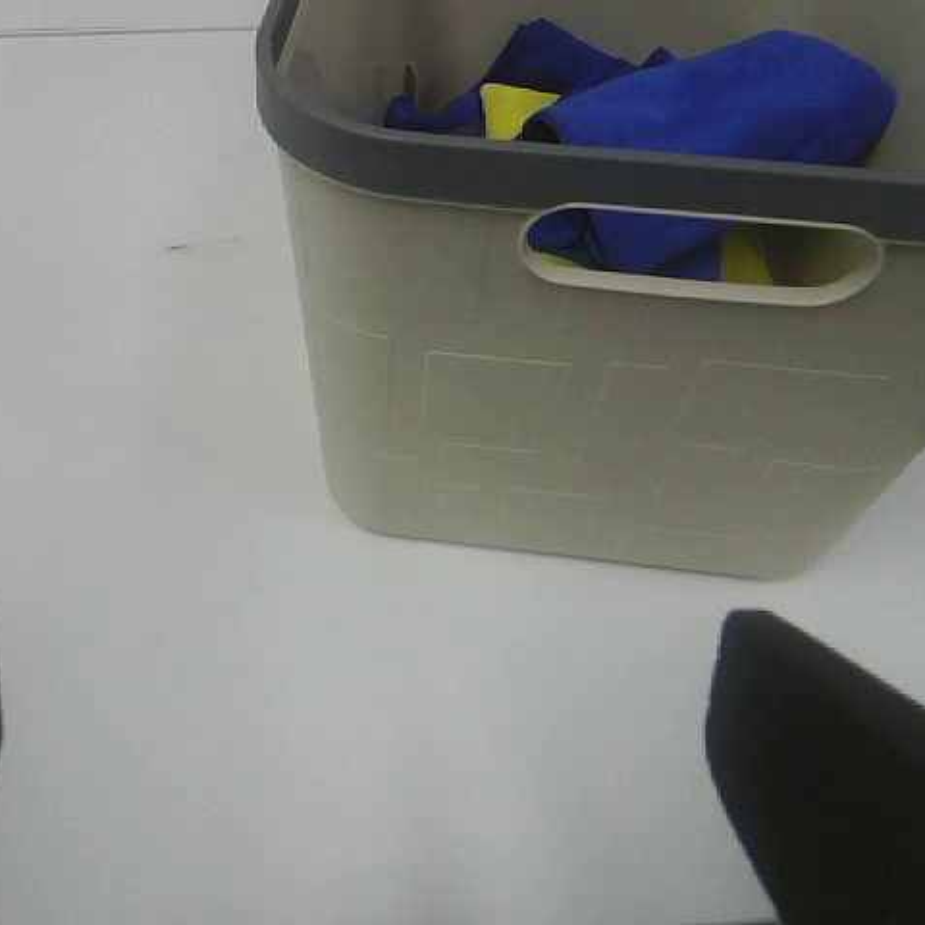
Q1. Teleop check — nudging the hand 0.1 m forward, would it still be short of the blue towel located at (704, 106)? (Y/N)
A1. Y

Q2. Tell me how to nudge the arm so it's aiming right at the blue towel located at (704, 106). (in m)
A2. right by 0.153 m, then up by 0.053 m

